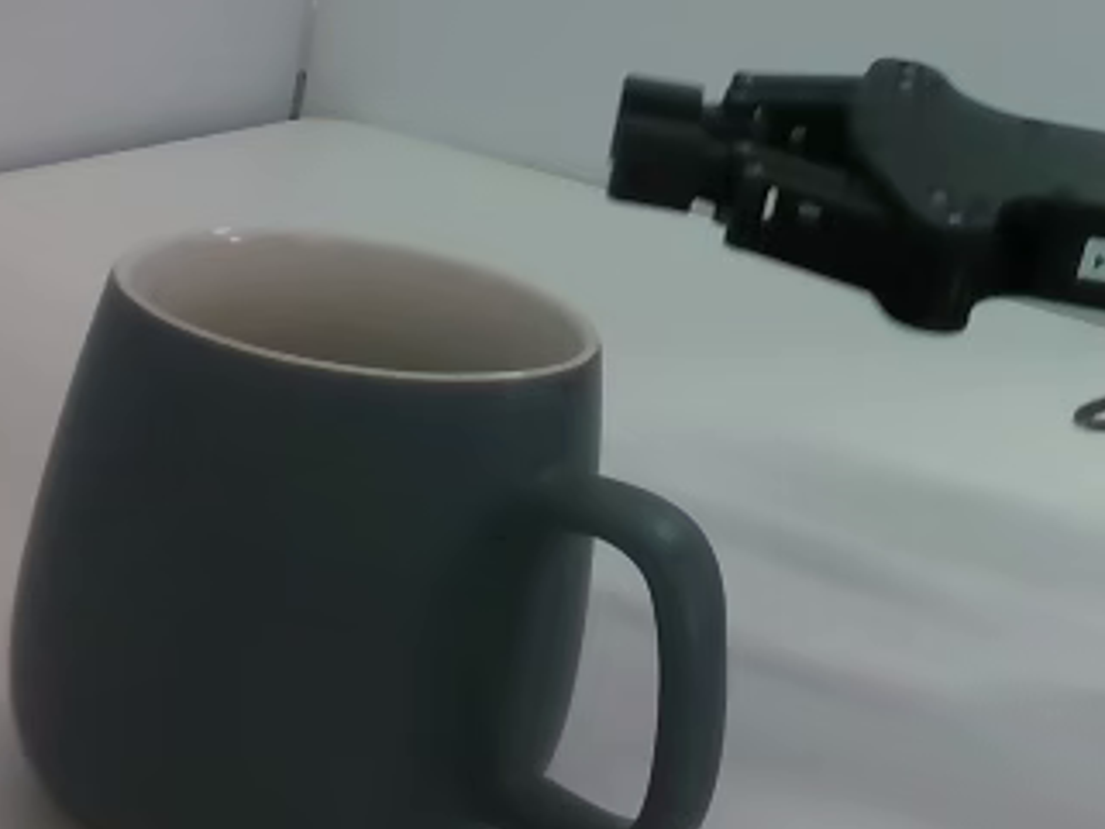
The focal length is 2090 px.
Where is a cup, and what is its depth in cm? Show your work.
Location: (301, 600)
Edge pixels: (25, 562), (714, 562)
Span in the image = 714 - 25 = 689 px
Real span ~ 11.2 cm
Distance = focal length * real span / span in the image = 2090 * 11.2 / 689 = 34.0 cm
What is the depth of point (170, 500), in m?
0.318
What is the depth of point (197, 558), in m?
0.317
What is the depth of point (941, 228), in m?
0.422
